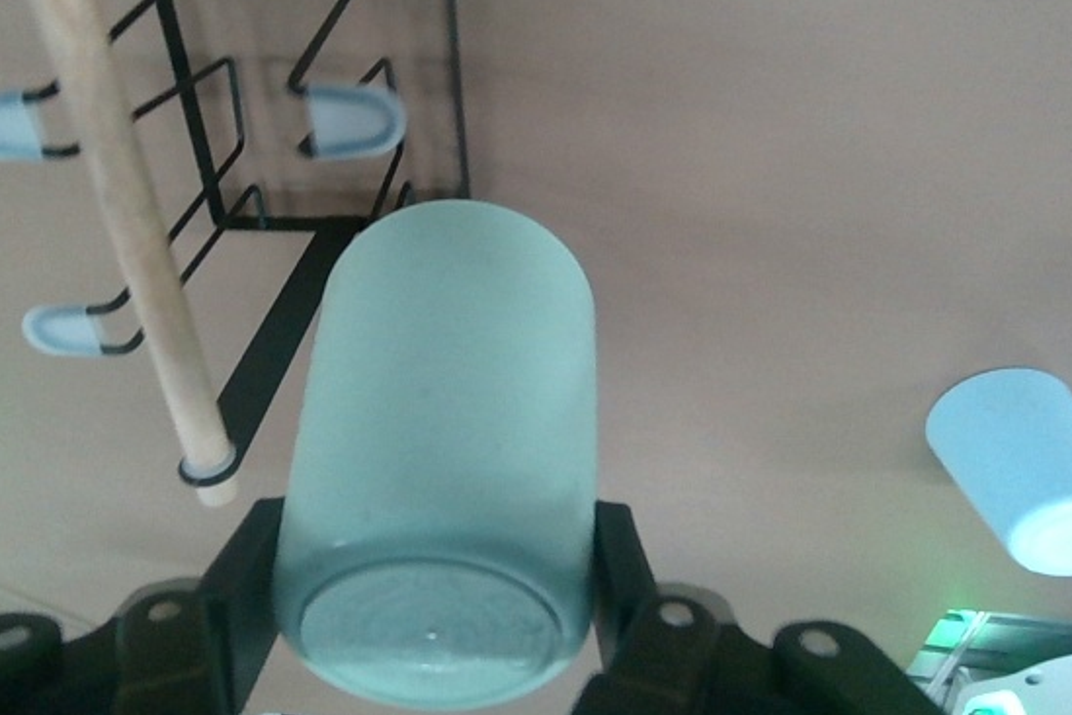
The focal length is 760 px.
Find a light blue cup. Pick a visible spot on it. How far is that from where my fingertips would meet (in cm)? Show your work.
Where the fingertips would meet: pixel (447, 538), depth ≈ 16.4 cm
Light blue cup: pixel (434, 587), depth ≈ 12.0 cm
Ahead = object depth − fingertip depth = 12.0 − 16.4 = -4.4 cm
Right of the fingertips ≈ 0.1 cm
Down from the fingertips ≈ -0.8 cm
Straight-line distance = √(ahead² + right² + down²) = √((-4.4)² + 0.1² + (-0.8)²) = 4.5 cm
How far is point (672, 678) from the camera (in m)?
0.098
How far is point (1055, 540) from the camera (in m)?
0.351
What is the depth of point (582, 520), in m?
0.132
